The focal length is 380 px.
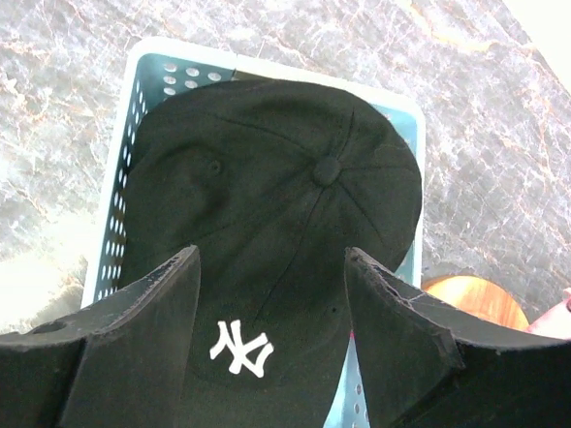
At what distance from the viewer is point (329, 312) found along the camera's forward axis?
18.5cm

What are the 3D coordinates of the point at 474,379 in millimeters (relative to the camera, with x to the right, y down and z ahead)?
(28, 24, 55)

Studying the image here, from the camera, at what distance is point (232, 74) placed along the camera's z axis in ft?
0.82

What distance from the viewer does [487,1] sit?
0.43 m

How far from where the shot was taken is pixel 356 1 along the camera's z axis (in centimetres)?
38.2

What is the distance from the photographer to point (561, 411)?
0.04m

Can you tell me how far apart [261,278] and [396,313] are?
0.352 feet

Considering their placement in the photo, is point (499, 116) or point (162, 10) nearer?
point (162, 10)

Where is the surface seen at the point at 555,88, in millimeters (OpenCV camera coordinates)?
(312, -146, 444)

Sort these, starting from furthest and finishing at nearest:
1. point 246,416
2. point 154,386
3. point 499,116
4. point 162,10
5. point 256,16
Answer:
1. point 499,116
2. point 256,16
3. point 162,10
4. point 246,416
5. point 154,386

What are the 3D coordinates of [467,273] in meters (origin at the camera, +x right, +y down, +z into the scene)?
(0.180, 0.059, 0.375)

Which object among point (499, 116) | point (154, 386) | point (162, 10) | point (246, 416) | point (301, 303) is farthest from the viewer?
point (499, 116)

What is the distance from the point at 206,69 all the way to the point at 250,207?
0.11m

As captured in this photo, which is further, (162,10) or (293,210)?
(162,10)

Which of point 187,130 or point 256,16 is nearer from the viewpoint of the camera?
point 187,130

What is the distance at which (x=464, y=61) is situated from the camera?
0.41 m

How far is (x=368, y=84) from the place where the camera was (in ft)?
1.22

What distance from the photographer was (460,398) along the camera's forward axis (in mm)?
61

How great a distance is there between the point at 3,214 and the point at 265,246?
208 mm

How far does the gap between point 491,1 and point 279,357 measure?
1.518 feet

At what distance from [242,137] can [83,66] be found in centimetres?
18.7

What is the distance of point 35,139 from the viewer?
0.28 meters

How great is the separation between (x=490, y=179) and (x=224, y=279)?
328mm
